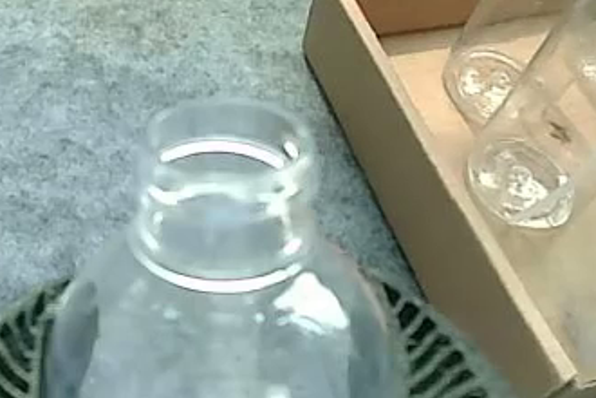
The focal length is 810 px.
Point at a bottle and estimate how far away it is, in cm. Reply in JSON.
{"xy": [223, 371], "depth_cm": 9.5}
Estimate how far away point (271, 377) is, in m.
0.095
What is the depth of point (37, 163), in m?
0.266
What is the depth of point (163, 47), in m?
0.303
